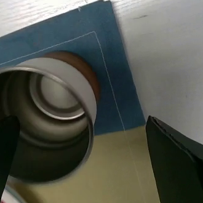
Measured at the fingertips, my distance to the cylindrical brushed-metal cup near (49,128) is 0.06 meters.
